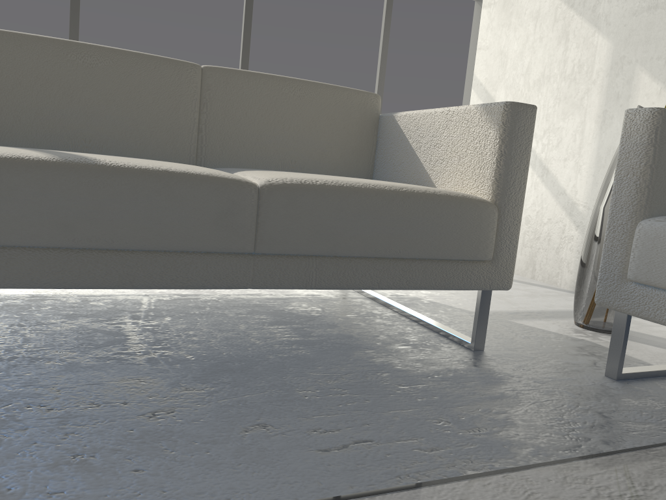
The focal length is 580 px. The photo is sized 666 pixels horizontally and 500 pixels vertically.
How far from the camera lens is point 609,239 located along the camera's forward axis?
50.3 inches

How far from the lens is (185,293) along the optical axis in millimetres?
1682

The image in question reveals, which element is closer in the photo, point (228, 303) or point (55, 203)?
point (55, 203)

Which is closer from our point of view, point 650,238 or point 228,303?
point 650,238

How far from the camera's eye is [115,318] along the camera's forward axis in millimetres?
1366

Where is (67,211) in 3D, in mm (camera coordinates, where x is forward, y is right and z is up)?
(942, -433, 63)

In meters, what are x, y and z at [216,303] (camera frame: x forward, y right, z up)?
(1.60, -0.32, -0.15)

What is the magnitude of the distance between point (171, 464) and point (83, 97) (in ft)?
3.51

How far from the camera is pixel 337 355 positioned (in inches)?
49.5

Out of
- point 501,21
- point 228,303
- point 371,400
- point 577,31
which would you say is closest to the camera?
point 371,400

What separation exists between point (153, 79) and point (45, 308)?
646 mm

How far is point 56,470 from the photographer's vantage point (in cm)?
71

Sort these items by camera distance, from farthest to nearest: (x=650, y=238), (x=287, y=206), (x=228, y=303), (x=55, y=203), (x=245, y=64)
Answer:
(x=245, y=64)
(x=228, y=303)
(x=650, y=238)
(x=287, y=206)
(x=55, y=203)

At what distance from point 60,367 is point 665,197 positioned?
4.11ft

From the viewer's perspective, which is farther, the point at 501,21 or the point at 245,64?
the point at 245,64

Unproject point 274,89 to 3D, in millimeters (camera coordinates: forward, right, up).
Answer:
(1667, -168, 463)

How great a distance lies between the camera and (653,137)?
47.2 inches

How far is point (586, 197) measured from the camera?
7.71 feet

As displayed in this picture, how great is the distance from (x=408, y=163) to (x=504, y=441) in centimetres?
94

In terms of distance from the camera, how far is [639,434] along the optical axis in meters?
0.99

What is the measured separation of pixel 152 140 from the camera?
155 centimetres

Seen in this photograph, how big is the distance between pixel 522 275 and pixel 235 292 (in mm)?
1485

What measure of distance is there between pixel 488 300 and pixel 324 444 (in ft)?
2.24
